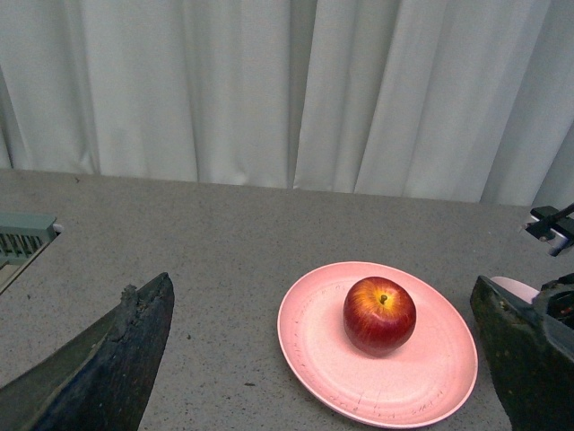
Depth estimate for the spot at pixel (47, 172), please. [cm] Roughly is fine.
That's 74 cm.
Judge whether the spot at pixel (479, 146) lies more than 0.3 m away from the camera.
Yes
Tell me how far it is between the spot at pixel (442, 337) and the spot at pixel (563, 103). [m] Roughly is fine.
Roughly 0.51 m.
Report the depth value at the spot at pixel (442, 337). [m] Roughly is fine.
Approximately 0.43 m.
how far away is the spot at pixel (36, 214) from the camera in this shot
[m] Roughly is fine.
I'd estimate 0.61 m.
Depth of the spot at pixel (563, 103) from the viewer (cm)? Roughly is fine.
About 63 cm from the camera.
